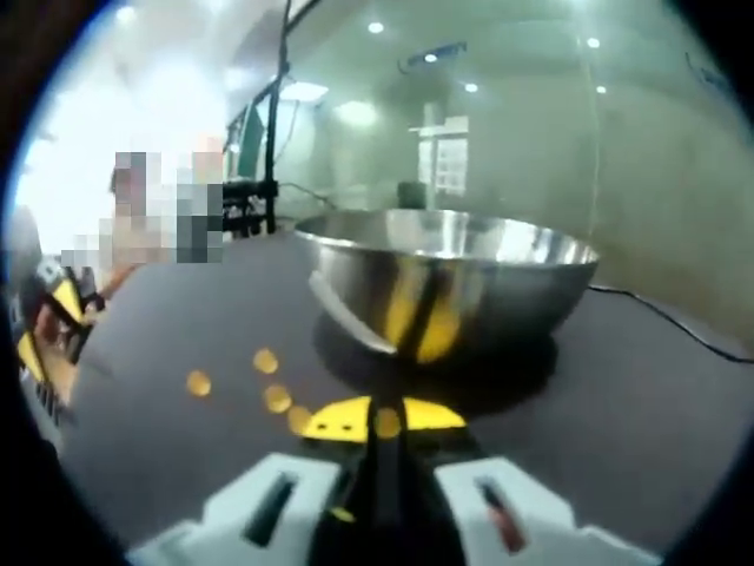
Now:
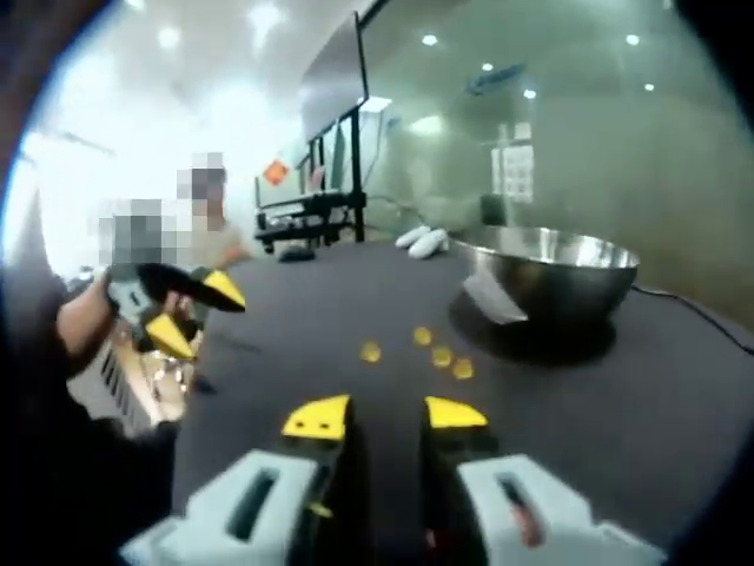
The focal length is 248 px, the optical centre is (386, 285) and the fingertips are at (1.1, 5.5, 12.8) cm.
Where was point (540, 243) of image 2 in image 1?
[443, 231]
